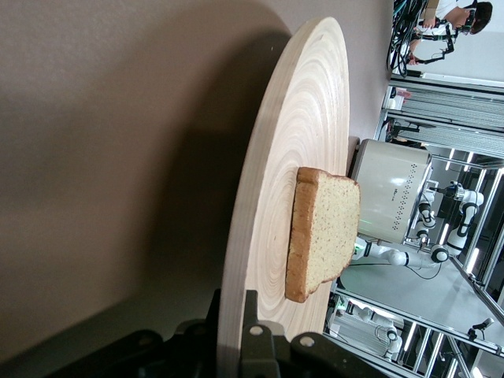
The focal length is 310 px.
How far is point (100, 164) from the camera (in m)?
0.098
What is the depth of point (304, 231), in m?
0.237
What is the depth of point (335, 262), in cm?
29.9
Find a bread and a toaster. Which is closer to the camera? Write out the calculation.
Bread: pixel (327, 227), depth ≈ 26.4 cm
Toaster: pixel (390, 193), depth ≈ 75.4 cm
Depths: 26.4 < 75.4
Closer to the camera: bread
